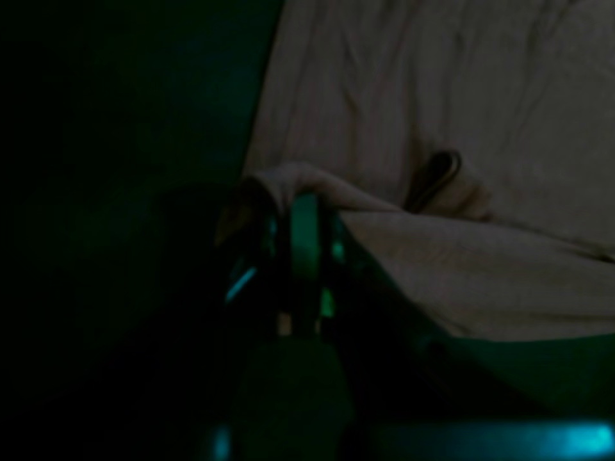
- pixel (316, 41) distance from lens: 5.9 inches
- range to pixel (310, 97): 6.0 inches
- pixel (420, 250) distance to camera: 6.8 inches
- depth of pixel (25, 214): 4.6 inches
